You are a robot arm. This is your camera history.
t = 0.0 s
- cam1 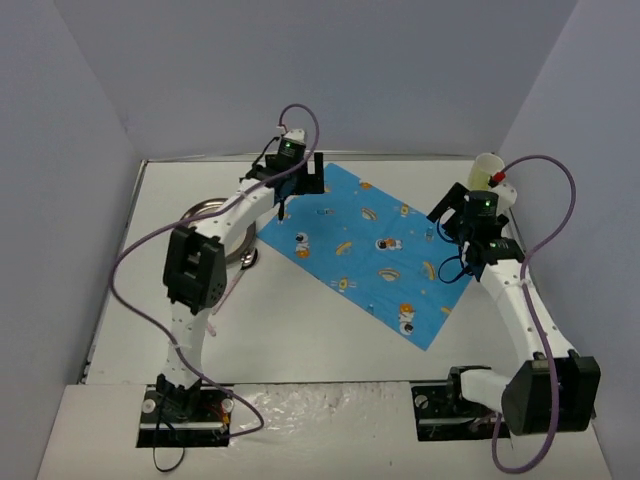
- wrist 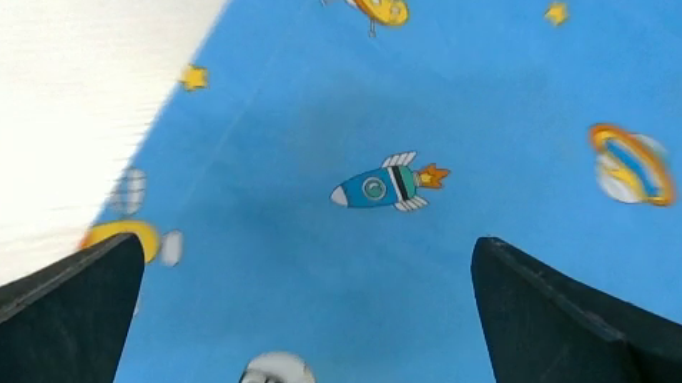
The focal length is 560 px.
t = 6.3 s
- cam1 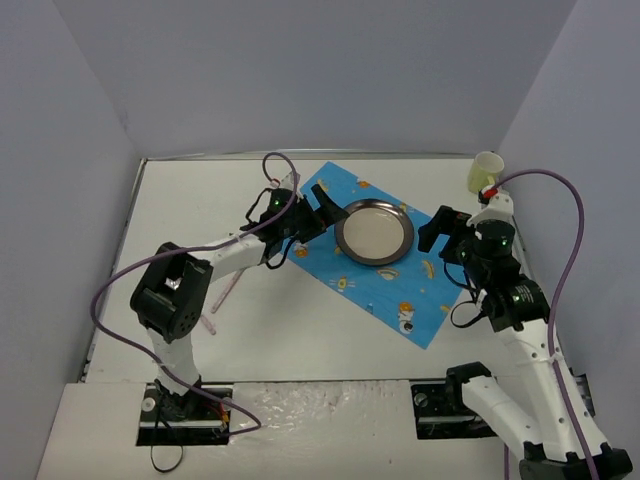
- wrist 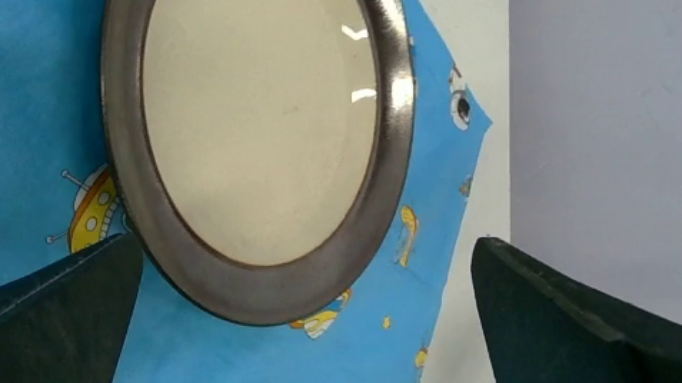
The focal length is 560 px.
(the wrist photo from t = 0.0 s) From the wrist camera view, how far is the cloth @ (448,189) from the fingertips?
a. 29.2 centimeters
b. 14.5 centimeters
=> b
